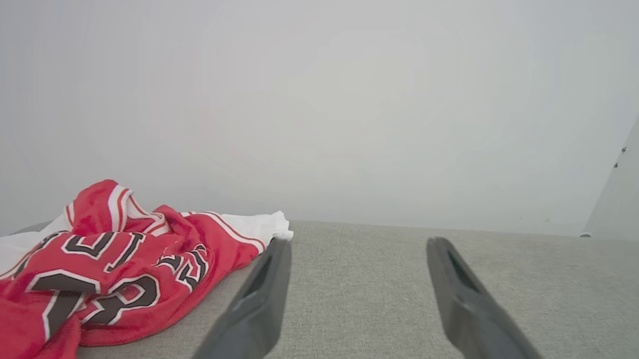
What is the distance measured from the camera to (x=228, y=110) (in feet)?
1.87

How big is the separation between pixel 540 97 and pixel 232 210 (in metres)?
0.60

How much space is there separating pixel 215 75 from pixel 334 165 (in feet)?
0.78

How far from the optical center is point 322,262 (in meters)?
0.37

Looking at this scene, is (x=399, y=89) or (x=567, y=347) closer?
(x=567, y=347)

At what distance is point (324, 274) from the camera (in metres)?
0.35

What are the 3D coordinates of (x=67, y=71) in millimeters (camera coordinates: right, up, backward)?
(-362, 155, -535)

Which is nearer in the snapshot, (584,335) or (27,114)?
(584,335)

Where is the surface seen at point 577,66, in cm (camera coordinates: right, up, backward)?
(47.6, 21.2, -58.5)

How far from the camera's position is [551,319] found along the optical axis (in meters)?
0.30

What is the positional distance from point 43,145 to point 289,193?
0.38 meters

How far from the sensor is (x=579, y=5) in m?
0.55

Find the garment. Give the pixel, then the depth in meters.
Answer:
(55, 304), 0.238 meters

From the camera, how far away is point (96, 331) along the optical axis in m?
0.26

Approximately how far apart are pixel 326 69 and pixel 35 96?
16.96 inches

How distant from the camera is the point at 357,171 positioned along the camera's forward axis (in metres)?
0.62

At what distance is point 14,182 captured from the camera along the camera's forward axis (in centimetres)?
58.8

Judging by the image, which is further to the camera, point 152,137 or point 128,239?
point 152,137
